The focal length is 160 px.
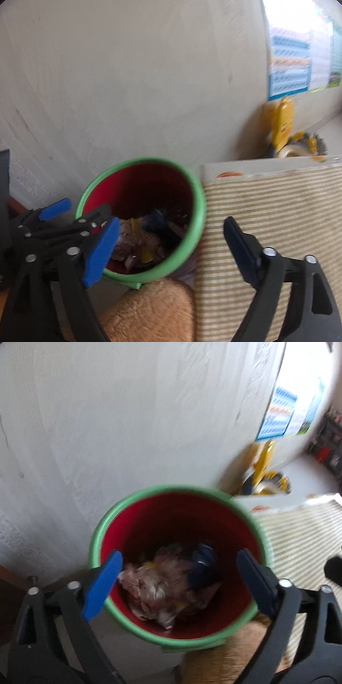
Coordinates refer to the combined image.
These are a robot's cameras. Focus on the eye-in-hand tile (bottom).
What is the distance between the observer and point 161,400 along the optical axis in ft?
0.883

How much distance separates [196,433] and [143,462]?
165 millimetres

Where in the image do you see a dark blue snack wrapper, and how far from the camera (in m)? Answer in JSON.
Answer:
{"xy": [202, 565], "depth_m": 0.315}

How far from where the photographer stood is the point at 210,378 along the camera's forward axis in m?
0.269

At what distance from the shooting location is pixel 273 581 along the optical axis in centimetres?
6.7

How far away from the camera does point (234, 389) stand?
0.324 meters

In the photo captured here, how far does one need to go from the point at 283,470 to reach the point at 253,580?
60.90 inches

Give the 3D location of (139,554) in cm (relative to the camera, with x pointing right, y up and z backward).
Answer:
(-7.1, -9.2, -35.2)

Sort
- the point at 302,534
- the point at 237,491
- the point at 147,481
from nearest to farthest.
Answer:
1. the point at 302,534
2. the point at 147,481
3. the point at 237,491

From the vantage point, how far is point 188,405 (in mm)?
309

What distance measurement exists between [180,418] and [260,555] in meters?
0.325

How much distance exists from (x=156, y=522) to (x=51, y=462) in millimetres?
241

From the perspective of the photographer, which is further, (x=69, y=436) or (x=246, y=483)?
(x=246, y=483)

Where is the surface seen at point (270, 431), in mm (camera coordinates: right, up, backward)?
(486, 397, -615)

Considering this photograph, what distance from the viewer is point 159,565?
29.4 cm

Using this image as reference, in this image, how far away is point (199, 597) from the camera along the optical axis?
297 mm

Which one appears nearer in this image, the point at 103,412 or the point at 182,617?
the point at 103,412

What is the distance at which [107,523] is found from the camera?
0.696ft
